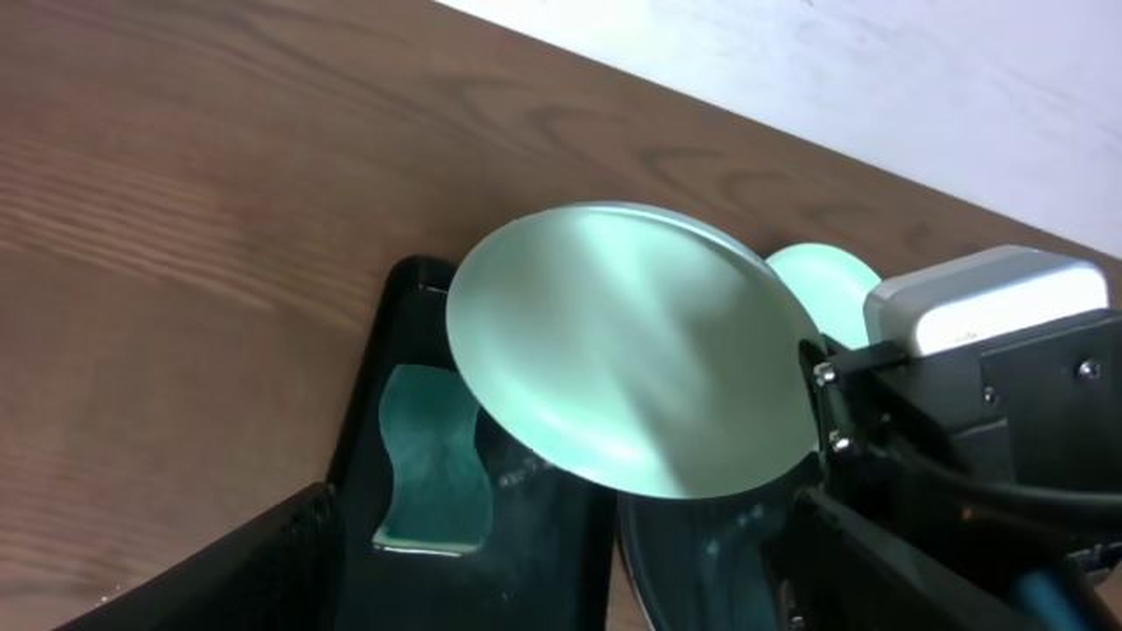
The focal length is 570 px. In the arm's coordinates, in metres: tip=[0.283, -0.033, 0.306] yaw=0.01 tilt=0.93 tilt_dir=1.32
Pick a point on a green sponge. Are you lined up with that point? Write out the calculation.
Green sponge: at (430, 465)
Spot straight below the gripper: (403, 557)
Offset right in the image: about 0.010 m
Offset up in the image: about 0.057 m
Image right, in the arm's axes = (cos(yaw), sin(yaw)) = (cos(0.01), sin(0.01)) = (1.000, 0.010)
Image up, in the arm's axes = (-sin(yaw), cos(yaw)) = (-0.010, 1.000)
Move = offset right * image right + offset up * image up = 0.010 * (1.000, 0.010) + 0.057 * (-0.010, 1.000) = (0.009, 0.057) m
New position = tip + move = (0.283, -0.033) + (0.009, 0.057) = (0.292, 0.024) m
Distance to move = sqrt(0.009^2 + 0.057^2) = 0.058 m
Lined up (within 0.02 m)? 0.058 >= 0.02, so no
